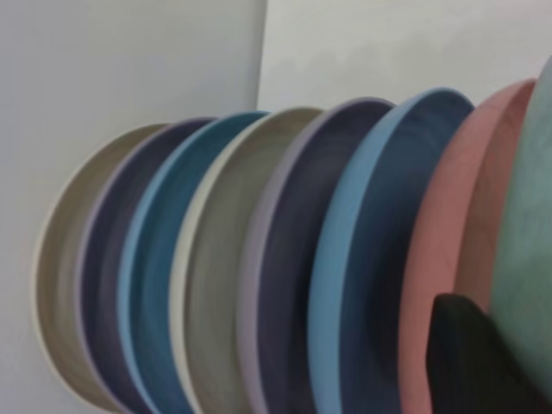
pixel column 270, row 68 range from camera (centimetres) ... 48.1
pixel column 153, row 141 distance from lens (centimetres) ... 30.0
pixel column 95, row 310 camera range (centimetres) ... 28.3
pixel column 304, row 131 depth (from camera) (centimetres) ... 23.9
